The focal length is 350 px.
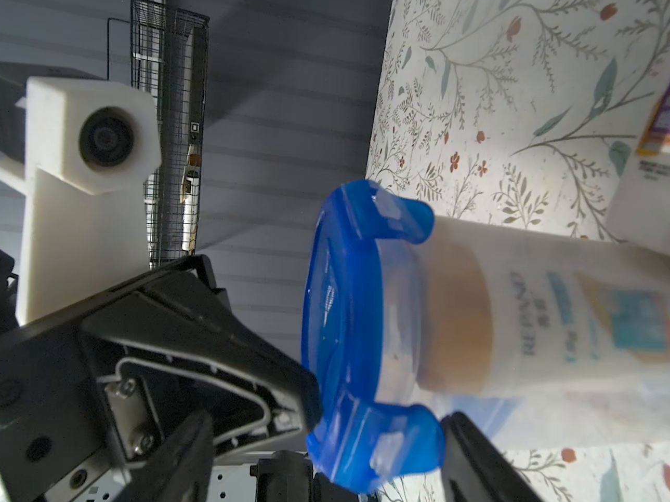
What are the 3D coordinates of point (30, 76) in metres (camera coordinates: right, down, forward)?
(-0.091, -0.049, 0.100)

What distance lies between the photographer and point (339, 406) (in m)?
0.093

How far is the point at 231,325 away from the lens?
0.118 metres

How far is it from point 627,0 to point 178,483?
26.5cm

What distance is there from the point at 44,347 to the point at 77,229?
0.038 m

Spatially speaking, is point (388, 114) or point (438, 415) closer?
point (438, 415)

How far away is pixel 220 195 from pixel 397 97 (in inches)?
13.81

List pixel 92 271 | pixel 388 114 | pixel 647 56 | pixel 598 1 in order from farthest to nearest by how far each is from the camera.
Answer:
pixel 388 114 → pixel 598 1 → pixel 647 56 → pixel 92 271

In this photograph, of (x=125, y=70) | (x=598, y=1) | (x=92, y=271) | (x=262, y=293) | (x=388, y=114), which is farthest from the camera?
(x=262, y=293)

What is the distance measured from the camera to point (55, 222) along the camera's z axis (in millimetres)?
115

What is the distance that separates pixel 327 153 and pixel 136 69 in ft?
1.086

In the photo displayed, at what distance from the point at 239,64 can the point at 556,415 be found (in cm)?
62.3

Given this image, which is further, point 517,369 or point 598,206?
point 598,206

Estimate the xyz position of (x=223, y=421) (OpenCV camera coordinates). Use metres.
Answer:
(-0.037, 0.052, 0.118)

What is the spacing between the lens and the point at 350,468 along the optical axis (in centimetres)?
9.6

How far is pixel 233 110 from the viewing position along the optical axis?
1.957 feet

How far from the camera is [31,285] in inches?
4.64

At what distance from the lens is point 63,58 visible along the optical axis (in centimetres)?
52.7

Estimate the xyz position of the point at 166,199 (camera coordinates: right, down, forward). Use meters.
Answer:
(-0.296, -0.085, 0.604)

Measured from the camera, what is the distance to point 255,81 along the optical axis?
590mm

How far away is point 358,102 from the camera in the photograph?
0.629 metres

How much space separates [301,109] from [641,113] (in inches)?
20.76

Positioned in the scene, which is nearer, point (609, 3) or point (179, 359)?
point (179, 359)
